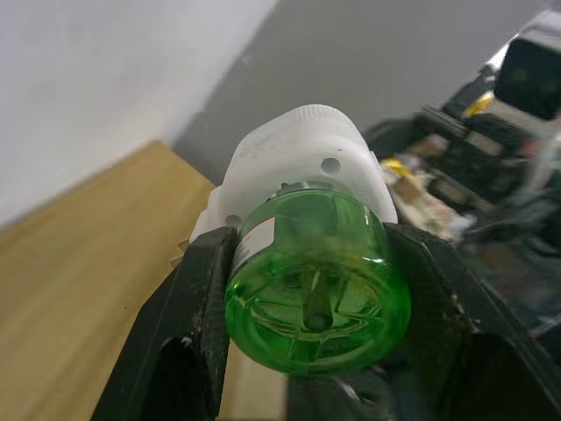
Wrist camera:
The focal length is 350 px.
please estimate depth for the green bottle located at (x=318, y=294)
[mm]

78 mm

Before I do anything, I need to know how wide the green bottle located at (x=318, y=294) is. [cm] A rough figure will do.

4 cm

